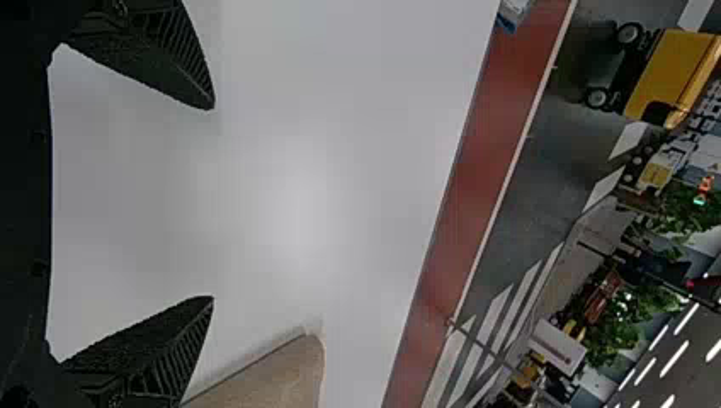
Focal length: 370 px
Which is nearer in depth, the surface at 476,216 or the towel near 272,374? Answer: The towel near 272,374.
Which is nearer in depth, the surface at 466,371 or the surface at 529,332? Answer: The surface at 466,371.
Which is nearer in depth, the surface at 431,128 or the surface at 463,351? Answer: The surface at 431,128.
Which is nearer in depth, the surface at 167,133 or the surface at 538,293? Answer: The surface at 167,133.
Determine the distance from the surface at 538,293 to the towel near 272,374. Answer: ~20.6 feet.
